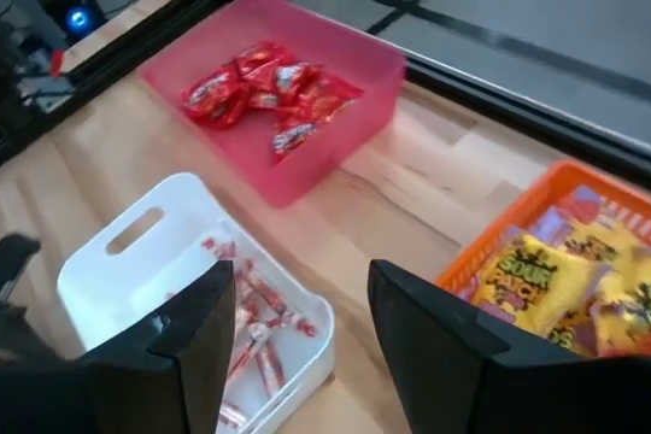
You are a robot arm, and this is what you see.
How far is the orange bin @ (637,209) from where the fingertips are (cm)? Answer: It measures 26.2 centimeters.
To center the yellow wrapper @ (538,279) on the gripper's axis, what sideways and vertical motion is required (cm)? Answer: You'd move 14.4 centimeters right and 6.1 centimeters down.
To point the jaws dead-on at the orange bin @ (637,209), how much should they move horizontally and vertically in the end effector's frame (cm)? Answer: Move 22.1 centimeters right and 2.8 centimeters down.
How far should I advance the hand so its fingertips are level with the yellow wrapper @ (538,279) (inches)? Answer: It's 4.2 inches.
